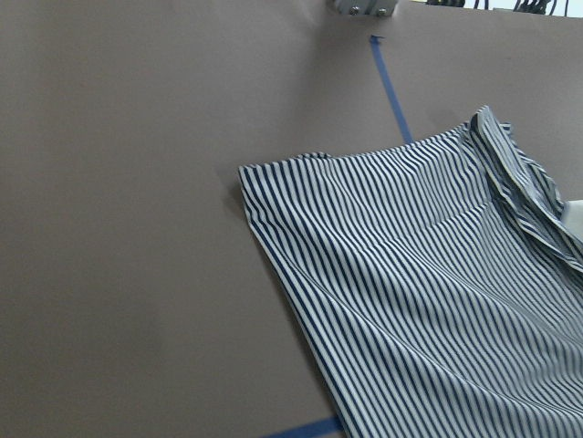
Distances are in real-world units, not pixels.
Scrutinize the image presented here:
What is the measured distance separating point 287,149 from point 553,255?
0.956 feet

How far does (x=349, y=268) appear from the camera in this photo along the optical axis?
334 mm

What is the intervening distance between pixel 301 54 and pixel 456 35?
234 millimetres

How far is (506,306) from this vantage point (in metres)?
0.372

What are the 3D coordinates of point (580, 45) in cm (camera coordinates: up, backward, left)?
(26.2, -63.5, -43.5)

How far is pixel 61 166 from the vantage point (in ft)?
0.948

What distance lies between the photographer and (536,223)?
17.21 inches

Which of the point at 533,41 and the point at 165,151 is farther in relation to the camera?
the point at 533,41

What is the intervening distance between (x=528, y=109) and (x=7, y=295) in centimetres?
56.3

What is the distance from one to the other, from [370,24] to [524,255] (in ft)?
0.962

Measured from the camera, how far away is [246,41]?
1.289 feet

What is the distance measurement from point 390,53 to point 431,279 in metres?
0.255

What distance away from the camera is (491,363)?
349 mm

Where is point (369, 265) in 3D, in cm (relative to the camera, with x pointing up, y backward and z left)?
(-3.8, -34.0, -6.3)

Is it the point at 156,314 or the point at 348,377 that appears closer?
the point at 156,314

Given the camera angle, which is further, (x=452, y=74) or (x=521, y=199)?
(x=452, y=74)

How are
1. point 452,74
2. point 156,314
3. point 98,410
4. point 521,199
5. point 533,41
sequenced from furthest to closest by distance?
point 533,41 → point 452,74 → point 521,199 → point 156,314 → point 98,410

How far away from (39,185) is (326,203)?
0.208 metres

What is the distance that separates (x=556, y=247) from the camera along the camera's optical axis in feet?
1.406

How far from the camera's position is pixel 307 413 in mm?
286

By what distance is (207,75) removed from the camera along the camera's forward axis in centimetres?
36.2

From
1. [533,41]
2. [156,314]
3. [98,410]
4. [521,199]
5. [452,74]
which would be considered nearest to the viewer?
[98,410]

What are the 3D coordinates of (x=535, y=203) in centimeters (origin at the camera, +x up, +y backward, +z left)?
(1.6, -43.6, -25.1)
